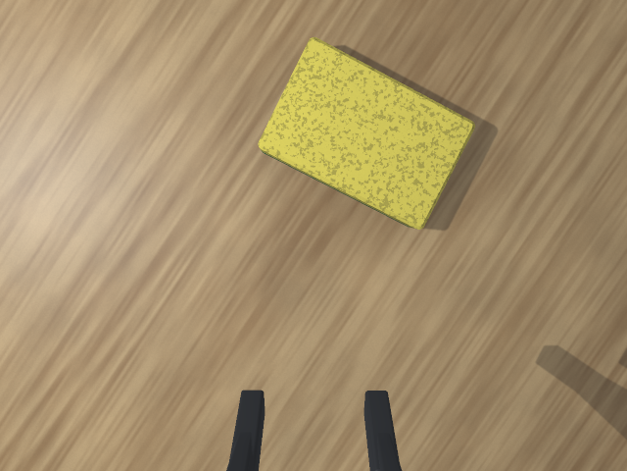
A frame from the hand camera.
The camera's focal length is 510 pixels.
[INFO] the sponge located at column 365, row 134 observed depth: 27.8 cm.
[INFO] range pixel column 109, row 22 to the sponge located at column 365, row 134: 16.2 cm.
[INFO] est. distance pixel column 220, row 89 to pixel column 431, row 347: 20.2 cm.
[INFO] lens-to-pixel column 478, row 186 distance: 30.9 cm.
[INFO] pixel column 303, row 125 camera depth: 27.6 cm.
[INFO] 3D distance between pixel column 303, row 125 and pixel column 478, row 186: 11.5 cm.
